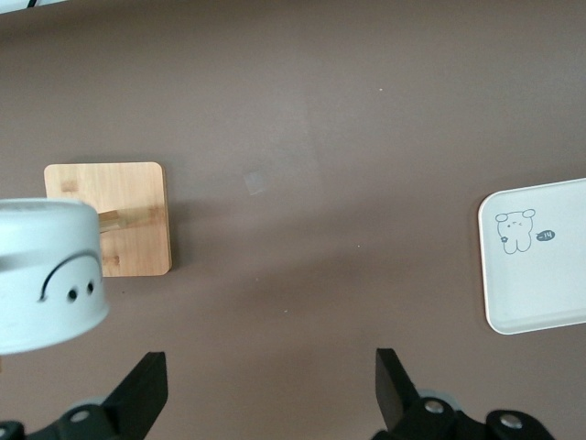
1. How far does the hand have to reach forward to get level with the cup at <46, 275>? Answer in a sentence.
The cup at <46, 275> lies ahead of the gripper tips, along the gripper axis, by 6.7 cm.
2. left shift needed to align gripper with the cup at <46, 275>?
yes
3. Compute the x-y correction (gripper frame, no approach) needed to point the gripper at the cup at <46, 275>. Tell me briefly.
Shift 15.2 cm left and 2.3 cm up.
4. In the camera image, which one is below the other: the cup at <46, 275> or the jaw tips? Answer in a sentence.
The jaw tips appear below the cup at <46, 275> in the camera image.
